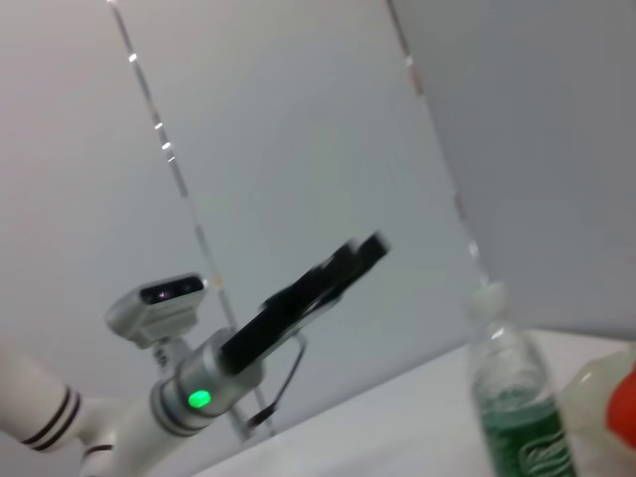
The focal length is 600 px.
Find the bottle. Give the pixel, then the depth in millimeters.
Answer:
(517, 407), 414 millimeters

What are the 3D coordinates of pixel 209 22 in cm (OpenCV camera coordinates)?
(-16.4, -30.9, 86.0)

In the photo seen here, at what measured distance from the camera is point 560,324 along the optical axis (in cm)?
83.6

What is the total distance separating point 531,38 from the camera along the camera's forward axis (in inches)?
27.84

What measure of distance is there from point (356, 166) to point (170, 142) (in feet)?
0.896

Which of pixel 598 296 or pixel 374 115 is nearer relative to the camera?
pixel 598 296

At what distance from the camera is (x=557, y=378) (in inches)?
27.47

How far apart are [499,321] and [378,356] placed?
501 mm

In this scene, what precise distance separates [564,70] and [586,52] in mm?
37

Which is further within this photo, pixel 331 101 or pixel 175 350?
pixel 331 101

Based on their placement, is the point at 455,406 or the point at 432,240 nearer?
the point at 455,406

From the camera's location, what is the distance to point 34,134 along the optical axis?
79.8 cm

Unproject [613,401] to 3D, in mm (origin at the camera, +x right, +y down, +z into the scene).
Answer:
(229, 128, 481)

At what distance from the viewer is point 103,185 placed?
81.9 centimetres

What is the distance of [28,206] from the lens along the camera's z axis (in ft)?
2.605

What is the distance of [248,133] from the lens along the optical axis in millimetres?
871

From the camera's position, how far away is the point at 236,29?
869 millimetres

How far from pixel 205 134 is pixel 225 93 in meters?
0.066
